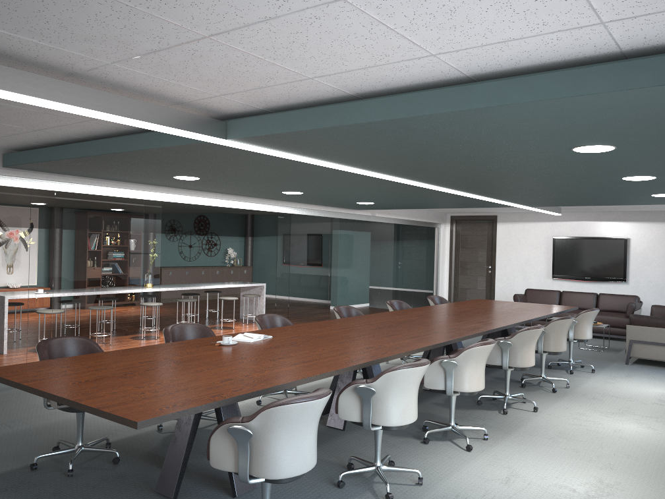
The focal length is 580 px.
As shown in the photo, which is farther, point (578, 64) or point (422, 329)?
point (422, 329)

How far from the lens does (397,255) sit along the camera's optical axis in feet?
36.7

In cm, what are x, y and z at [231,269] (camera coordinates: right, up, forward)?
(-261, -51, 1514)

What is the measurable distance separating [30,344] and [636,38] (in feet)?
18.2

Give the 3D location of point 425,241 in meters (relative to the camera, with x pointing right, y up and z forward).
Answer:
(1.92, 0.16, 12.10)

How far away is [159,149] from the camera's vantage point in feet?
13.0

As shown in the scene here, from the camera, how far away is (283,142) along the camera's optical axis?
11.7 feet

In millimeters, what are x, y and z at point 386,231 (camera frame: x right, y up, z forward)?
(1002, 342, 10839)

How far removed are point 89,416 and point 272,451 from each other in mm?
2765

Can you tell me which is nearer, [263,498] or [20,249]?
[263,498]

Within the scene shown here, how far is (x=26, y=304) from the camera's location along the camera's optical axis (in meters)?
5.56

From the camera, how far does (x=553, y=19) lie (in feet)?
6.49

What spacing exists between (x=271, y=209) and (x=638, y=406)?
16.7 ft

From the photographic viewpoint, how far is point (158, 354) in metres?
3.60

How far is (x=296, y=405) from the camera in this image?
2455mm

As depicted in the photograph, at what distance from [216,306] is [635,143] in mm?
10750

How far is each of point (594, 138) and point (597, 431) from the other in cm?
260

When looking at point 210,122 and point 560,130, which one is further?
point 210,122

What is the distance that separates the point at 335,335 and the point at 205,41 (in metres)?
2.78

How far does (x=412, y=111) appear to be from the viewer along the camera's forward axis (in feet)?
9.14

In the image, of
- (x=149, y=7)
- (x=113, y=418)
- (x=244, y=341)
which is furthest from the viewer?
(x=244, y=341)

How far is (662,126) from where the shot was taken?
9.31ft

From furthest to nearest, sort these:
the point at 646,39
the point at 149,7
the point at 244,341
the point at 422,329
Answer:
the point at 422,329
the point at 244,341
the point at 646,39
the point at 149,7
